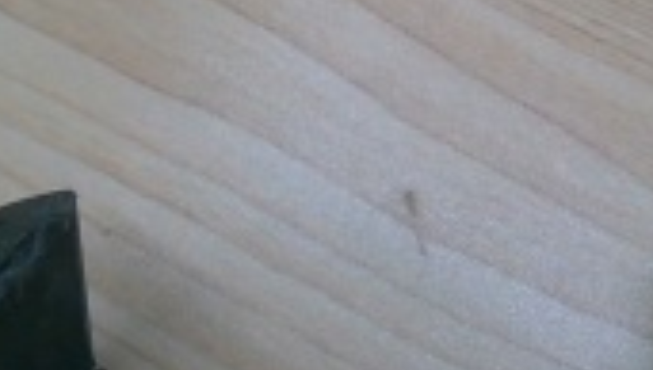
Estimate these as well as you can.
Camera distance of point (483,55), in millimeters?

124 millimeters

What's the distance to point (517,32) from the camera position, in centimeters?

12.6 centimeters

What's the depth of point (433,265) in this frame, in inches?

4.3 inches

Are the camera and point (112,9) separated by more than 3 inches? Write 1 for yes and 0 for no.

1

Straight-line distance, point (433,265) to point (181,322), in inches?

1.3 inches

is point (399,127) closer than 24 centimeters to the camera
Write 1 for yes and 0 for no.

1

